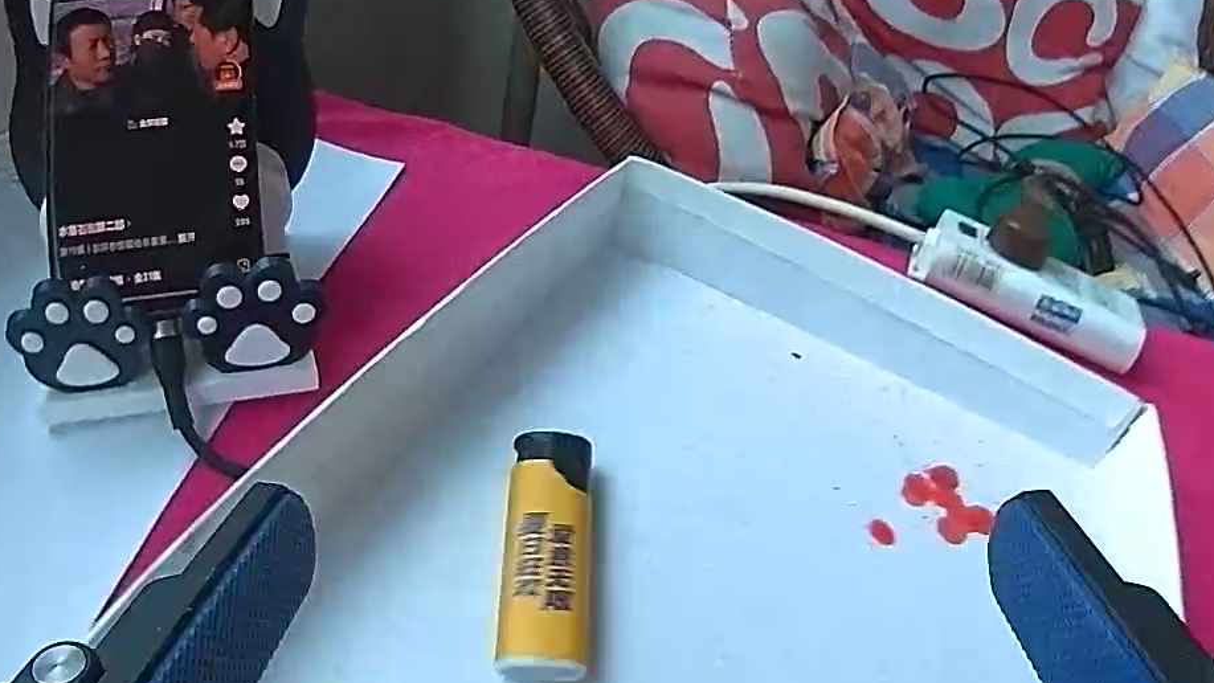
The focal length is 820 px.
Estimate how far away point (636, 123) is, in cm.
43.9
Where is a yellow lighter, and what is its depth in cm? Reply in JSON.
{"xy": [544, 555], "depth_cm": 20.7}
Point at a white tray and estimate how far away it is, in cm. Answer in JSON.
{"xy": [871, 272], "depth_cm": 32.2}
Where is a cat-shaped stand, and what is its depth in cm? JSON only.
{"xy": [286, 72], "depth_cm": 27.5}
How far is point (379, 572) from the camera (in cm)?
20.4
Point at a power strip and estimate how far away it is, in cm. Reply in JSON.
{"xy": [1026, 290], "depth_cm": 37.2}
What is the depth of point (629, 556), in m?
0.230
